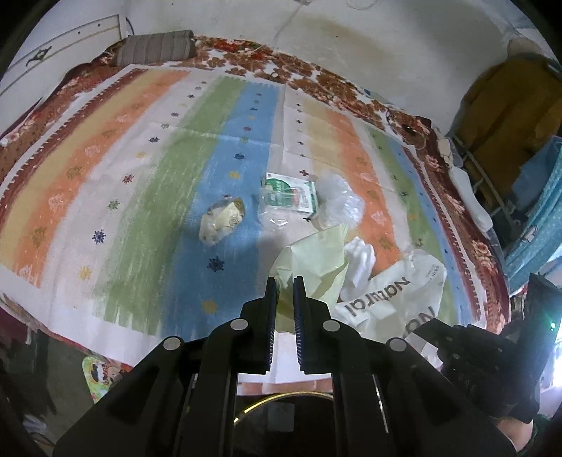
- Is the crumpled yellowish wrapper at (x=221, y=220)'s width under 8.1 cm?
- yes
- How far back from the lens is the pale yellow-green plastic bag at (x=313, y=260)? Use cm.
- Approximately 15.9 cm.
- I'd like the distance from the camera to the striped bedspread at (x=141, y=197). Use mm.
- Somewhere near 288 mm.
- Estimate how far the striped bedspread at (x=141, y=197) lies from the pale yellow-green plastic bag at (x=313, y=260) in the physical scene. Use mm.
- Best guess: 293 mm.
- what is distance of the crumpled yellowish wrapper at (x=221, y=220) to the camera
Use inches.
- It's 11.2 in away.
